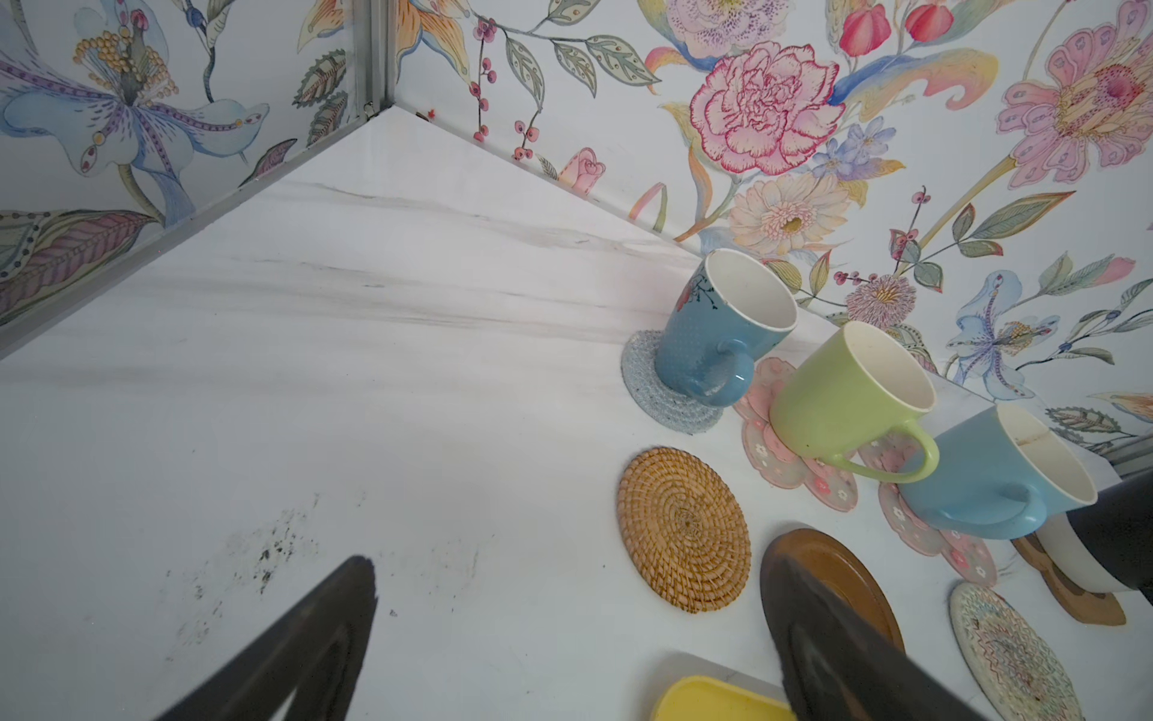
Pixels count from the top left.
Q: 0.09 meters wide hole, the light blue mug @ (x=734, y=313) pass or not
Return JSON.
A: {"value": true}
Q: Next: the pink flower-shaped coaster @ (x=790, y=471) or the light blue mug @ (x=734, y=313), which is closer to the camera? Return JSON.
A: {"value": "light blue mug"}
Q: Say how far the pink flower-shaped coaster @ (x=790, y=471) is from the yellow tray @ (x=714, y=694). Measure in metres. Return JSON.
A: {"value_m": 0.194}
